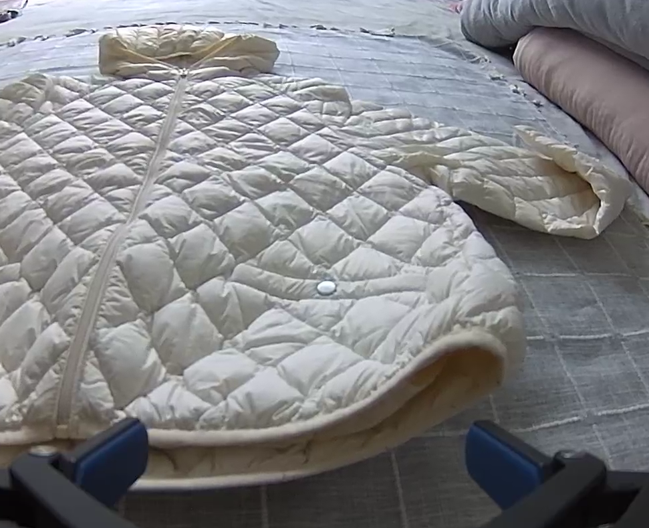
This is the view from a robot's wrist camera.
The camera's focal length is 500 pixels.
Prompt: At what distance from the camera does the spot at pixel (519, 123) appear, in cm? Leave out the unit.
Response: 68.5

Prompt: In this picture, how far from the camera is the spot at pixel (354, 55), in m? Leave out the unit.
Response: 0.833

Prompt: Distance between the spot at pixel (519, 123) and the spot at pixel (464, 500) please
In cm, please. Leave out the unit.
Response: 60.0

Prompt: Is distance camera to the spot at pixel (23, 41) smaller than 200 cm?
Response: yes

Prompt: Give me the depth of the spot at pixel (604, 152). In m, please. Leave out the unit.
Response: 0.675

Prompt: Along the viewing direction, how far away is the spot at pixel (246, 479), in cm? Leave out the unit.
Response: 19.9

